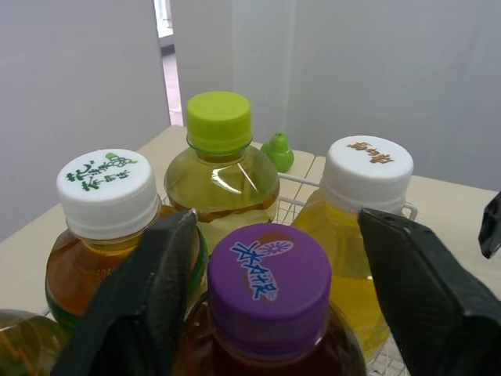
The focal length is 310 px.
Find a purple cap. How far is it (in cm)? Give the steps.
Pixel: (270, 270)
Endpoints: (269, 223), (269, 357)
Span in pixels = 357 - 223 = 134 px
Real span ≈ 3.5 cm
Distance from the camera = focal length × real span / span in pixels = 310 × 3.5 / 134 = 8.1 cm
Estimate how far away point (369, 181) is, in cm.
10.9
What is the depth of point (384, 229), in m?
0.085
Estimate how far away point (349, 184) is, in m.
0.116
